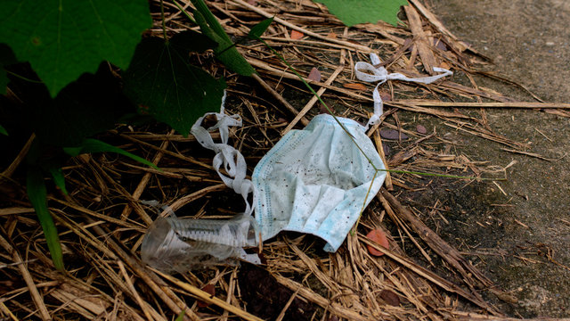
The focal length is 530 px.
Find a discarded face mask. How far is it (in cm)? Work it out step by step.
Position in the image: (318, 180)
Opposite edges: (259, 226), (370, 139)
Apparent size = √((370 - 259)² + (226 - 139)²) = 141 px
True size ≈ 14.9 cm
Distance = focal length × true size / apparent size = 530 × 14.9 / 141 = 56.0 cm
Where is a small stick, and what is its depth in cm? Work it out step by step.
Position in the image: (145, 179)
Opposite edges: (122, 219), (173, 129)
Apparent size = √((173 - 122)² + (219 - 129)²) = 103 px
True size ≈ 10.1 cm
Distance = focal length × true size / apparent size = 530 × 10.1 / 103 = 52.0 cm
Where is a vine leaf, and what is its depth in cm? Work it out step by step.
Position in the image: (173, 81)
Opposite edges: (140, 43), (202, 114)
Apparent size = √((202 - 140)² + (114 - 43)²) = 94 px
True size ≈ 8.4 cm
Distance = focal length × true size / apparent size = 530 × 8.4 / 94 = 47.4 cm
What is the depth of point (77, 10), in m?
0.353
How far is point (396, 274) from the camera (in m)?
0.516
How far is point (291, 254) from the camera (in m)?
0.514
